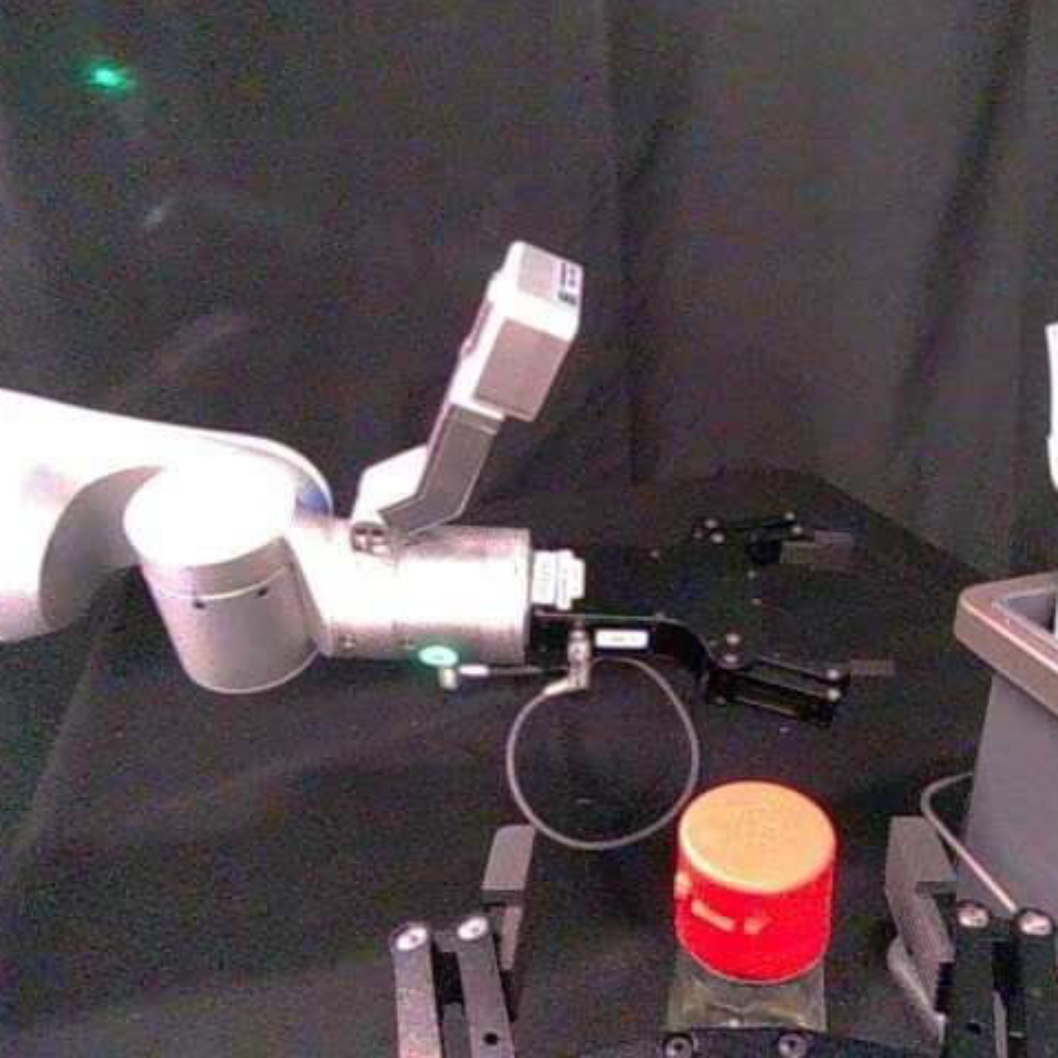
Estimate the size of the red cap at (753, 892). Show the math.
Actual span: about 3.5 cm
Opposite edges: (747, 978), (761, 782)
Span in pixels = sqrt((761 - 747)^2 + (978 - 782)^2) = 196 px
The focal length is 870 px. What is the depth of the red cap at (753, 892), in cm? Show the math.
Depth = focal length * actual span / span in pixels = 870 * 3.5 / 196 = 15.5 cm
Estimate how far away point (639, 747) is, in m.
0.453
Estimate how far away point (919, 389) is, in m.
0.849
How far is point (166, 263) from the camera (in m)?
0.654
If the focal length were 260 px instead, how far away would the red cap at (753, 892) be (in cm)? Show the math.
Depth = focal length * actual span / span in pixels = 260 * 3.5 / 196 = 4.6 cm
